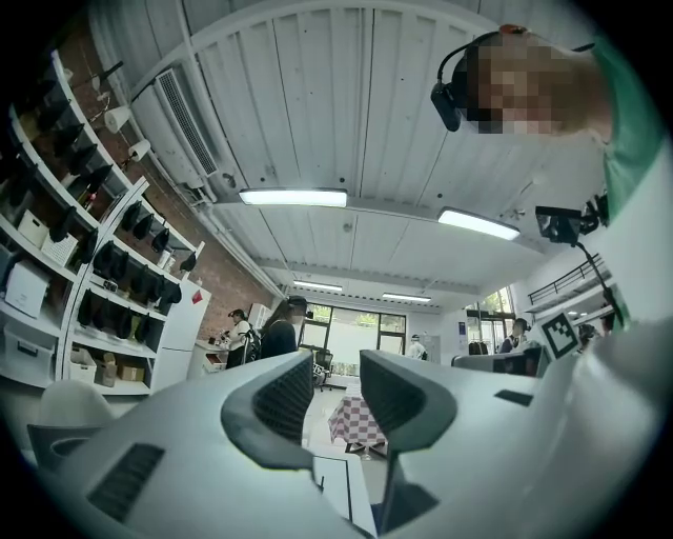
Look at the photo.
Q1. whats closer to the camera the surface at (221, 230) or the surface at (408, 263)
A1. the surface at (221, 230)

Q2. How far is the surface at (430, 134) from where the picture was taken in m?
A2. approximately 1.11 m

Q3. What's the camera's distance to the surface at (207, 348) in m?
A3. approximately 2.02 m

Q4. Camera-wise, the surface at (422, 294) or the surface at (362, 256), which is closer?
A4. the surface at (362, 256)

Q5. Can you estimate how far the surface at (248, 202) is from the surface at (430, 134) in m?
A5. approximately 2.16 m

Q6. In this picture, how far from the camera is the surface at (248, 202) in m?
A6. approximately 1.76 m

